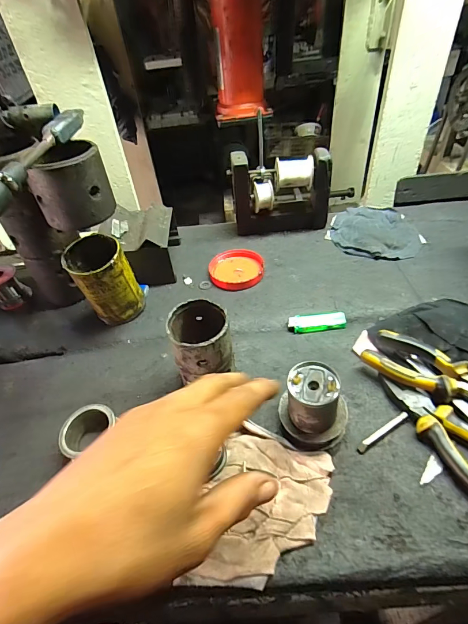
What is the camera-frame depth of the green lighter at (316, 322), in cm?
48.5
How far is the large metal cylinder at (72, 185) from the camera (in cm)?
42.7
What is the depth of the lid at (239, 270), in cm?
57.2
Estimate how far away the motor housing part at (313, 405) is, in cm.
36.3
